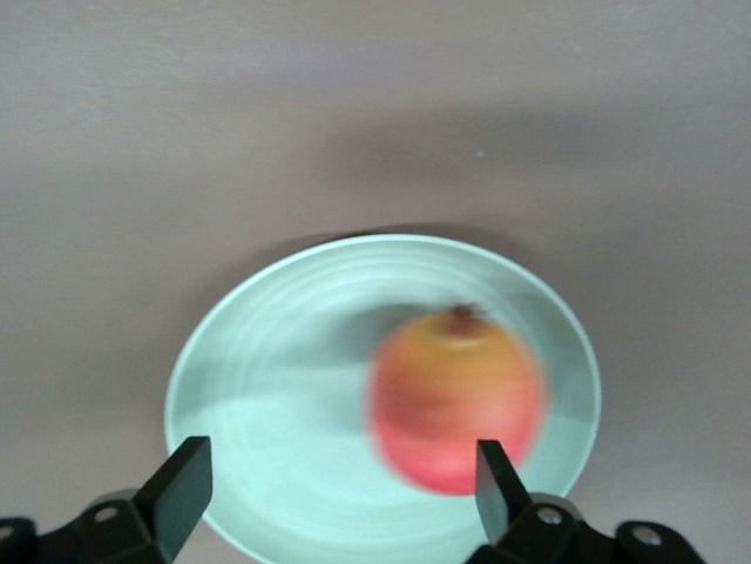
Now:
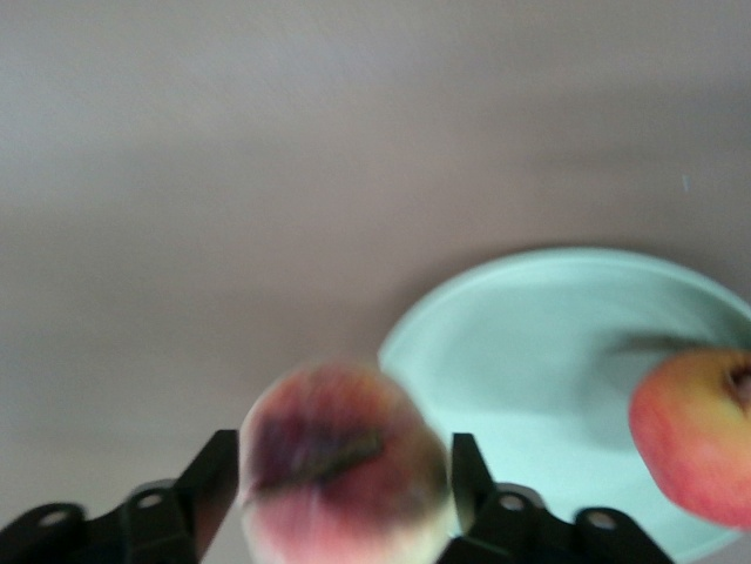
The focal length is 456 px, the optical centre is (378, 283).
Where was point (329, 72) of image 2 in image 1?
[83, 41]
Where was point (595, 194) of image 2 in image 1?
[400, 177]
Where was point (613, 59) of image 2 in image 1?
[397, 36]
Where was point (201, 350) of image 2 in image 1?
out of view
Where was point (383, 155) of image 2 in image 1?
[166, 142]
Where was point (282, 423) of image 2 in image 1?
moved
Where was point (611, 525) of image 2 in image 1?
on the gripper
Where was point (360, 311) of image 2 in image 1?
[165, 329]
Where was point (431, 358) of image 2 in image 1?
[253, 372]
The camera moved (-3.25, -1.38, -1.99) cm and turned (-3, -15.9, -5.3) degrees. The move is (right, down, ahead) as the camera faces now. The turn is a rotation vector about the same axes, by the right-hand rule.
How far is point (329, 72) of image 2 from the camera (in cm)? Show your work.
In image 1: (83, 41)
Lens distortion: small
Without the rotation = (83, 41) rotated by (3, 15.9, 5.3) degrees = (254, 22)
Disparity in x = 254 - 329 = -75 px
Pixels from centre = 254 - 378 = -124 px
Depth = (focal length * move right - pixels from centre * move ahead) / disparity = (456 * (-3.25) - (-124) * (-1.99)) / (-75) = (-1482 - 246.76) / (-75) = -1728.76 / (-75) = 23.1 cm
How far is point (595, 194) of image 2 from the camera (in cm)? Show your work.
In image 1: (400, 177)
Lens distortion: small
Without the rotation = (400, 177) rotated by (3, 15.9, 5.3) degrees = (545, 153)
Disparity in x = 545 - 595 = -50 px
Pixels from centre = 545 - 378 = 167 px
Depth = (focal length * move right - pixels from centre * move ahead) / disparity = (456 * (-3.25) - 167 * (-1.99)) / (-50) = (-1482 - (-332.33)) / (-50) = -1149.67 / (-50) = 23.0 cm
